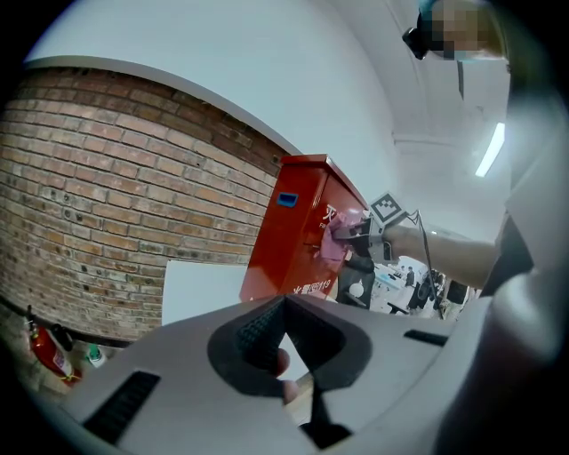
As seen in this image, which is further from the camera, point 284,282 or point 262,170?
point 262,170

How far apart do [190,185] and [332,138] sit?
2.689 feet

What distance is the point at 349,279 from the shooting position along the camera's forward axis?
1280mm

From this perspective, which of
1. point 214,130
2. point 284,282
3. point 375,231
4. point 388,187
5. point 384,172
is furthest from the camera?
point 388,187

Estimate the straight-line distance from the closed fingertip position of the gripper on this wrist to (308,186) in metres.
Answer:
0.276

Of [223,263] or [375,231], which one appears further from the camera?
[223,263]

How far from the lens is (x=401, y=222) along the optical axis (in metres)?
0.253

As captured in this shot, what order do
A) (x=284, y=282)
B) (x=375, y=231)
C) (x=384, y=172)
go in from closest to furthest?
(x=375, y=231) → (x=284, y=282) → (x=384, y=172)

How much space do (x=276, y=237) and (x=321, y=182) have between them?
18.8cm

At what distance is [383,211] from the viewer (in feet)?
0.842

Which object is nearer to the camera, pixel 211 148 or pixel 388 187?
pixel 211 148

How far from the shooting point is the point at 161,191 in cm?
41.7

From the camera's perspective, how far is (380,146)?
120.6 centimetres

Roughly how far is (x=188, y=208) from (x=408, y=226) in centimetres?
74.5

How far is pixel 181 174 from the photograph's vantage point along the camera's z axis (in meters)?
0.449

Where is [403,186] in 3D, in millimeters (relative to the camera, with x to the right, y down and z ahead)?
(2814, -1015, 2493)

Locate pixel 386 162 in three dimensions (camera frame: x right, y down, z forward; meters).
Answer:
(1.359, -0.891, 1.430)

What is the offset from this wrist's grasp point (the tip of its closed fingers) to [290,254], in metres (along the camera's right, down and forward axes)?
(0.008, 0.011, 0.221)

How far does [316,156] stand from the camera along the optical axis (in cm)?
30.2

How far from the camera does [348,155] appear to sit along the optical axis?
0.865 metres

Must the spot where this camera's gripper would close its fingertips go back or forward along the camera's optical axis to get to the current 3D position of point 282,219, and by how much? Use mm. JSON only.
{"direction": "forward", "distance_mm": 261}

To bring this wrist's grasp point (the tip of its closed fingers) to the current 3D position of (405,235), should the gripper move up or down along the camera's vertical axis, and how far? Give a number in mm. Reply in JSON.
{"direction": "up", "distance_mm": 40}

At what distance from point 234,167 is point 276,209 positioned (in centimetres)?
35.1

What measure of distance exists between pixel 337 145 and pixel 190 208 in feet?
2.978

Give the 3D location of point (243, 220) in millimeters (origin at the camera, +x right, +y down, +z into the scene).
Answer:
(-212, -43, 684)

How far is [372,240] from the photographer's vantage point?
27.5cm

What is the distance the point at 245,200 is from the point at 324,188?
1.478 feet
